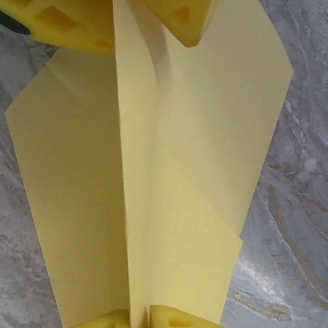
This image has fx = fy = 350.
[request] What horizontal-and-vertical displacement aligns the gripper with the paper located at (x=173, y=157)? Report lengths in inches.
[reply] 0.5 in right and 1.1 in up, then it's aligned.
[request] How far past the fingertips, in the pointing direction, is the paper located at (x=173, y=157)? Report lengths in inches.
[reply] 2.3 in along the approach axis.
